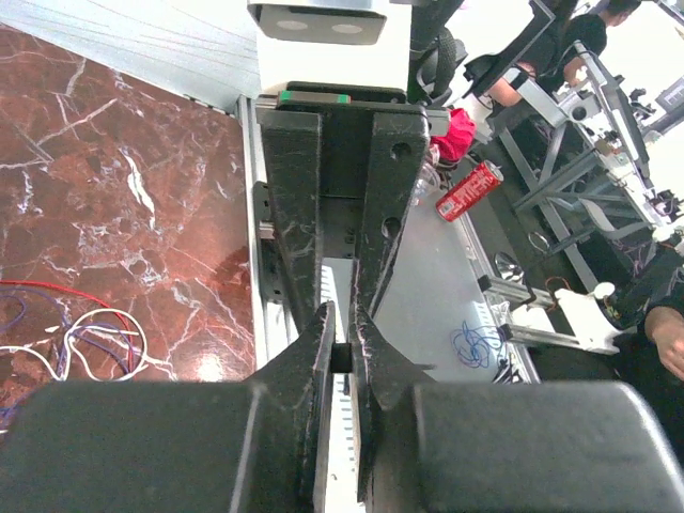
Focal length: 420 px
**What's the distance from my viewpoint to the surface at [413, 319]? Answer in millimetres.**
654 millimetres

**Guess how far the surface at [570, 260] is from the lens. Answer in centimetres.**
309.6 centimetres

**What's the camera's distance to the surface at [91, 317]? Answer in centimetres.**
38.7 centimetres

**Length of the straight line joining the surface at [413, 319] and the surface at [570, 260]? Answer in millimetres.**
2910 millimetres

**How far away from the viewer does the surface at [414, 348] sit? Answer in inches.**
24.3 inches

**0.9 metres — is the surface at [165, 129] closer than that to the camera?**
yes

